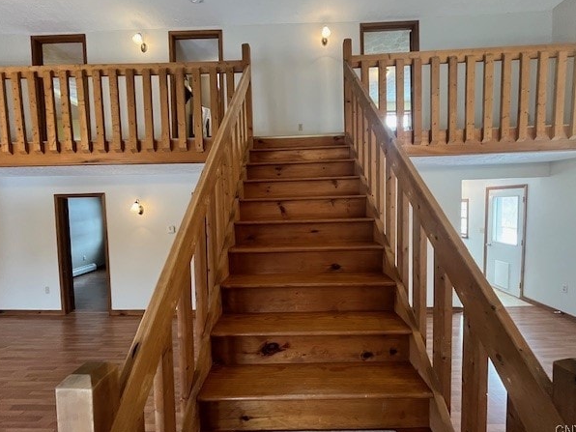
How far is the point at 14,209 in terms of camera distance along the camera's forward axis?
15.0 ft

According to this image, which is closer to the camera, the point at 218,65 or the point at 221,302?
the point at 221,302

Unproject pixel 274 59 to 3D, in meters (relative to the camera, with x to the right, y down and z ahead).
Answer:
(-0.20, -2.35, 4.26)

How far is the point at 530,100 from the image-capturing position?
388cm

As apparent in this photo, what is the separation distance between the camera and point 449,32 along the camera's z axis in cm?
415

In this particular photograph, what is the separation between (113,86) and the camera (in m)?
2.86

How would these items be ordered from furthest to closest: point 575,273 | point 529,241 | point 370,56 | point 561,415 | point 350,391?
point 529,241 > point 575,273 > point 370,56 > point 350,391 > point 561,415

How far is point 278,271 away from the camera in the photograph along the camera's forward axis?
6.67 ft

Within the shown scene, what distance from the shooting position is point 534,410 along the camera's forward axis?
30.7 inches

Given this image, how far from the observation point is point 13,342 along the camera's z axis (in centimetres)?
369

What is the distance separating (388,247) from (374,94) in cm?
387

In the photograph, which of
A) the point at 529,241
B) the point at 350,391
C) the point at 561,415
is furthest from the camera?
the point at 529,241

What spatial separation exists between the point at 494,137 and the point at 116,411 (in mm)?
3566

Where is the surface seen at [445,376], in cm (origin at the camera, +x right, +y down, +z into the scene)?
(70, 71, 128)

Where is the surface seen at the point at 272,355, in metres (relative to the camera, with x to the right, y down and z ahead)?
(-0.09, 0.75, 1.56)

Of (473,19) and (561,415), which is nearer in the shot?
(561,415)

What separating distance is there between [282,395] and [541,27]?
577 cm

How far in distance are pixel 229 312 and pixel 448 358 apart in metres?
1.20

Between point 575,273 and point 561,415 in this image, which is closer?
point 561,415

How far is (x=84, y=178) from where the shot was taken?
442 cm

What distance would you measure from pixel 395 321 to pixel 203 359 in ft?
3.47

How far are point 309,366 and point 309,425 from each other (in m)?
0.25

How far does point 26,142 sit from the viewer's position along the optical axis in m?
3.01
